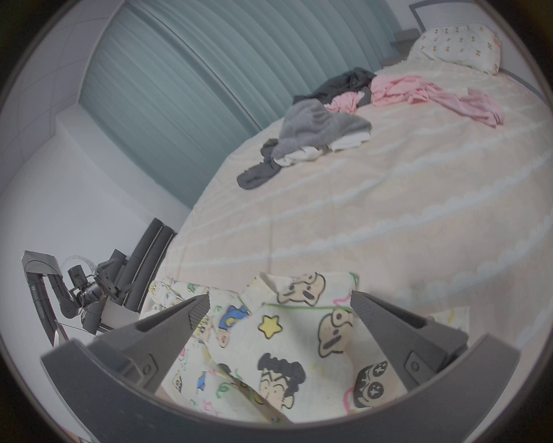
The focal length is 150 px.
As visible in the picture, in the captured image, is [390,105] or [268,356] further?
[390,105]

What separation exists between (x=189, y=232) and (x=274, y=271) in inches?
20.17

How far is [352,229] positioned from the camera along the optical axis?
0.164 metres

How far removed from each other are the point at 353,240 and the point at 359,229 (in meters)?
0.015

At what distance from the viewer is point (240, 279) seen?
227 millimetres

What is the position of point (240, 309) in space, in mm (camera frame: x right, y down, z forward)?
(-42, 103, 157)

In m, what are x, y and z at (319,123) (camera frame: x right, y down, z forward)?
(0.094, -0.212, 0.277)

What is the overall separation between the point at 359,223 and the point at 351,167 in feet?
0.384

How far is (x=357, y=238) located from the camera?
155mm

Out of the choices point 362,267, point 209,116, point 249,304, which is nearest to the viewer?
point 362,267

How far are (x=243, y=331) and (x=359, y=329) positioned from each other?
0.108 meters

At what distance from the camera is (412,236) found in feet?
0.377

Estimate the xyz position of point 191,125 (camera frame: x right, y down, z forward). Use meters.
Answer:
(-0.902, -1.029, 1.292)

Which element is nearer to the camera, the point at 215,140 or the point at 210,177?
the point at 215,140

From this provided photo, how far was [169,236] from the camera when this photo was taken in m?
1.826

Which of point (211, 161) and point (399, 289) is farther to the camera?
point (211, 161)

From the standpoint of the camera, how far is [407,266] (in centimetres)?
10.5

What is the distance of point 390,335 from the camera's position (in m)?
0.047

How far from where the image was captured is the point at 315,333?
9.5 centimetres

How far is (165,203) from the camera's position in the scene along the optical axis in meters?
1.881

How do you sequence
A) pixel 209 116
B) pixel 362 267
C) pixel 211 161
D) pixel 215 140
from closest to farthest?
pixel 362 267, pixel 209 116, pixel 215 140, pixel 211 161

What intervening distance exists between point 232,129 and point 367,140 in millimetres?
1484

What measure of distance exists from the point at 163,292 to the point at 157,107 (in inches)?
74.33
